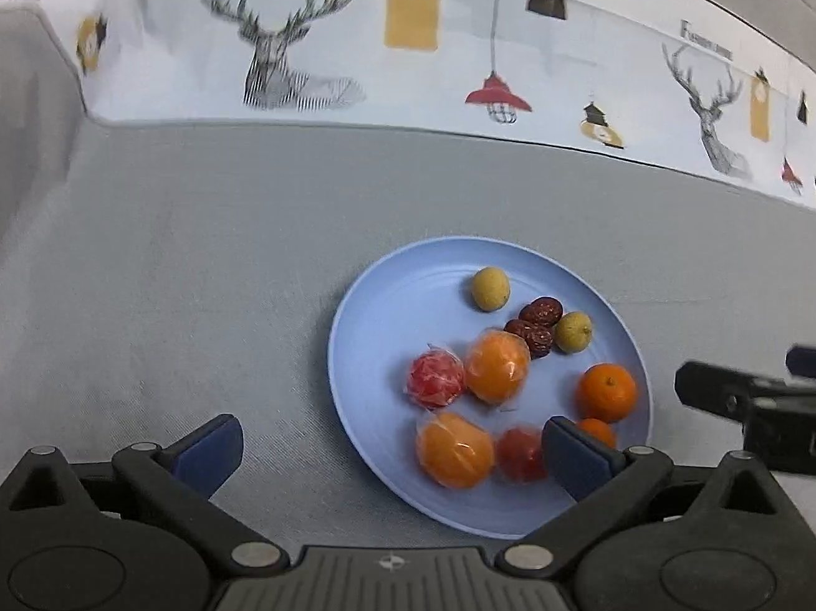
**Question:** Would panning the wrist camera slightly left bring the orange @ (608, 390) nearer the image centre?
**Answer:** no

**Question:** Drag the orange @ (608, 390) horizontally toward the nearest side edge of the frame. Which of its sides is at the front, right or left?
**Answer:** right

